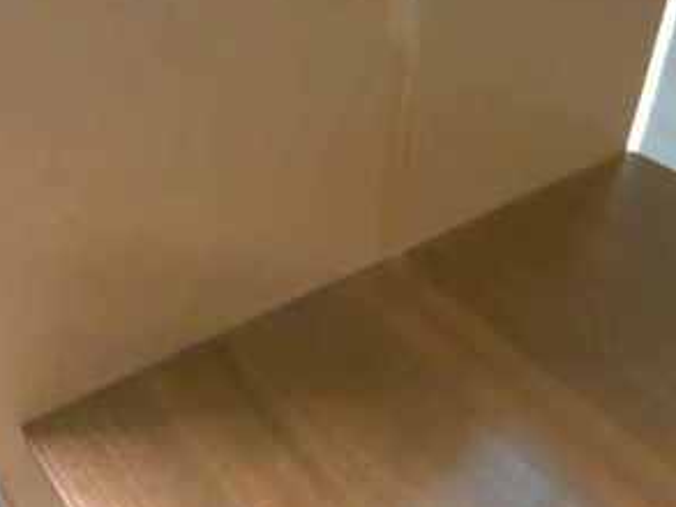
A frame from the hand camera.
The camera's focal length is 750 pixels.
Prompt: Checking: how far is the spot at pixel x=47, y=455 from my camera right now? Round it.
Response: The camera is 0.56 m from the spot at pixel x=47, y=455.

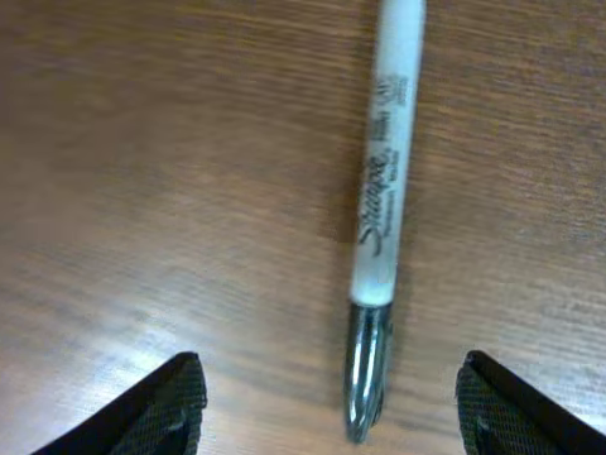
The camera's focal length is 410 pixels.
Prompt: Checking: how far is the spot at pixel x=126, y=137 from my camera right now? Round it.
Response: The camera is 0.13 m from the spot at pixel x=126, y=137.

